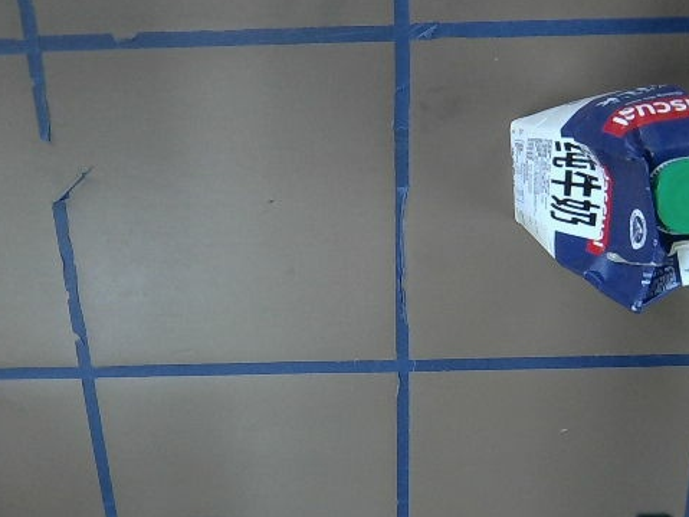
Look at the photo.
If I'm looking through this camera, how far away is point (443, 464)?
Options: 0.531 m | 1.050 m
0.531 m
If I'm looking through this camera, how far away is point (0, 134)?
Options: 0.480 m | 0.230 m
0.480 m
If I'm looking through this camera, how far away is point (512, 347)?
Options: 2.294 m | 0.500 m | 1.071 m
0.500 m
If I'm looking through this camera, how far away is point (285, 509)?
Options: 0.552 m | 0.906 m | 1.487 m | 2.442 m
0.552 m
